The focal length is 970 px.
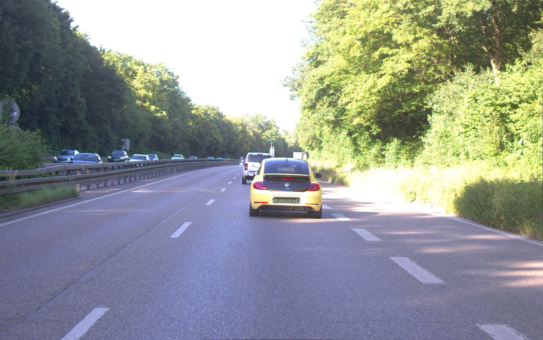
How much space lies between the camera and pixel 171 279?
461 inches

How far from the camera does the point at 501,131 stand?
40.1m

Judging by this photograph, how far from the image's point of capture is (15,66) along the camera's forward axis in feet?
240

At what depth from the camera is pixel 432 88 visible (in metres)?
55.5

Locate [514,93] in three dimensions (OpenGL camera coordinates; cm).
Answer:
(1064, 317, -4203)

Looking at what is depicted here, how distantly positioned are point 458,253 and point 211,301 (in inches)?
263

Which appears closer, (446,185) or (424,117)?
(446,185)

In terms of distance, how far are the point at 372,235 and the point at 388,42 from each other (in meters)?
35.5

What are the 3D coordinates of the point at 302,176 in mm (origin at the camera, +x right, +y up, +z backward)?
(772, -232, -22655)

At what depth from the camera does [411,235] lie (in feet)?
61.7

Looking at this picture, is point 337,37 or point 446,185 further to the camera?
point 337,37

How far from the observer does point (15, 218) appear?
20.5 meters

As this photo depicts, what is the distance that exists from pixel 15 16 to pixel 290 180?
5526cm

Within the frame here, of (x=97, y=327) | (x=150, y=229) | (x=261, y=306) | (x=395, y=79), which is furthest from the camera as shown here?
(x=395, y=79)

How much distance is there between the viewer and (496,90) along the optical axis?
140 feet

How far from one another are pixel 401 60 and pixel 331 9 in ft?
44.1

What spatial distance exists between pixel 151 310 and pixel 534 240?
36.6ft

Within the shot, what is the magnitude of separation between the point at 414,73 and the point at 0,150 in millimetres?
32834

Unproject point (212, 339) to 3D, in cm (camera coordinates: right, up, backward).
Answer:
(-47, -140, -795)

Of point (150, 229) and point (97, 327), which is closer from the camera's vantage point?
point (97, 327)

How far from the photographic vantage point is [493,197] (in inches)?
911

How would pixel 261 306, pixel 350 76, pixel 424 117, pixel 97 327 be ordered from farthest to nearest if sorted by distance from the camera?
pixel 424 117 > pixel 350 76 > pixel 261 306 > pixel 97 327

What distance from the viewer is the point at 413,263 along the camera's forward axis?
13860 millimetres
